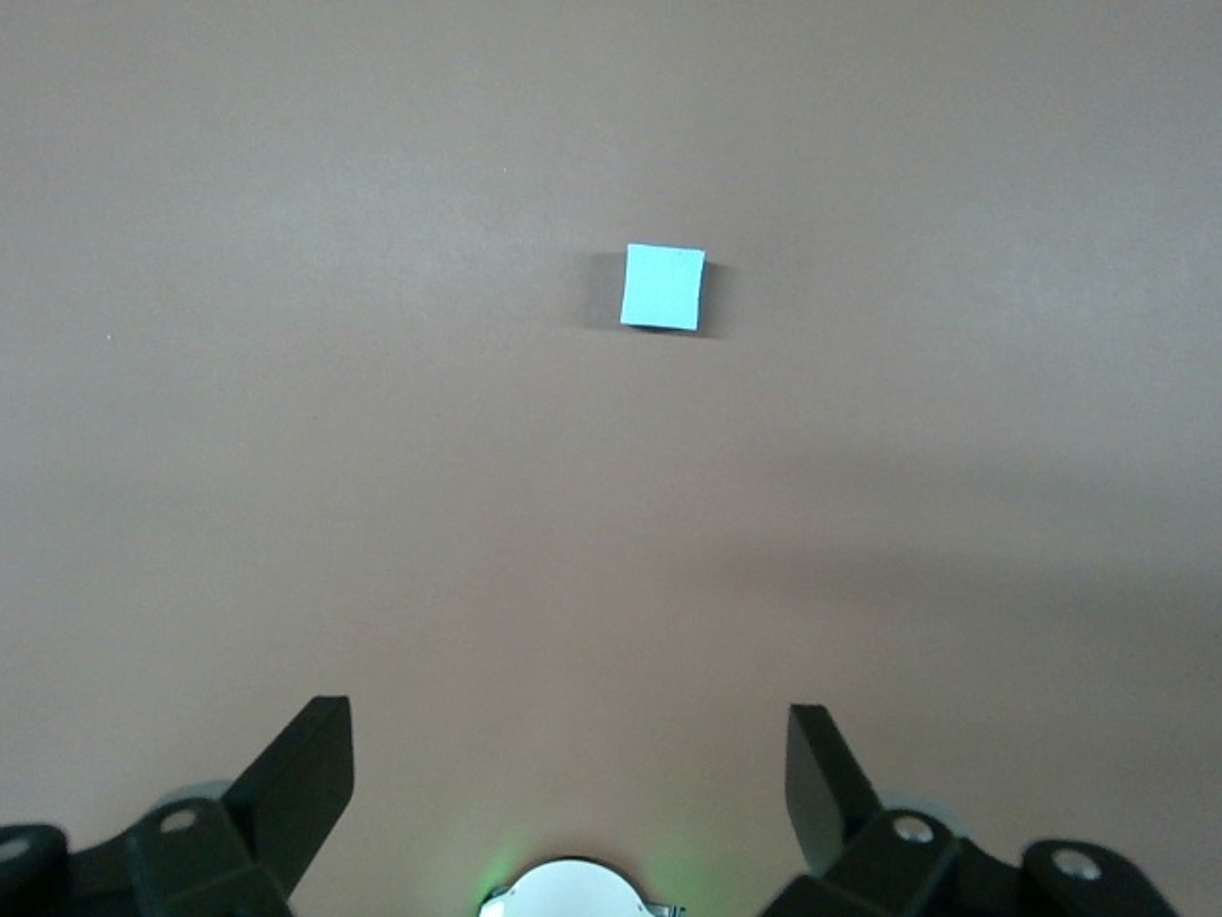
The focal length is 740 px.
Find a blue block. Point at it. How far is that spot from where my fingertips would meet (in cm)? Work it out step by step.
Where the fingertips would meet: pixel (570, 746), depth ≈ 16.4 cm
Blue block: pixel (663, 276), depth ≈ 55.7 cm
Forward = object depth - fingertip depth = 55.7 - 16.4 = 39.3 cm
Right of the fingertips ≈ 4.5 cm
Down from the fingertips ≈ -20.6 cm
Straight-line distance = √(forward² + right² + down²) = √(39.3² + 4.5² + (-20.6)²) = 44.6 cm
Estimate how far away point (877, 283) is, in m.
0.608
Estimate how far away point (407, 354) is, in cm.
63.8
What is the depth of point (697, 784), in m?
0.693
